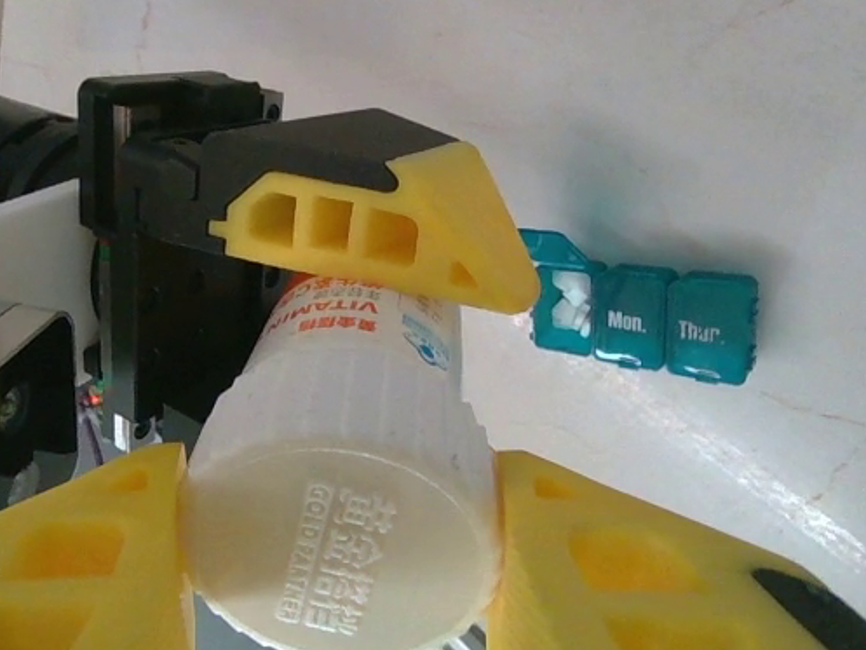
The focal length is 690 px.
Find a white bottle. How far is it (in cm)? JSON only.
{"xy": [342, 504], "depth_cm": 7.6}
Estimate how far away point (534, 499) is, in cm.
7.7
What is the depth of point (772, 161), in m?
0.25
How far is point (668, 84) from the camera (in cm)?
27.0
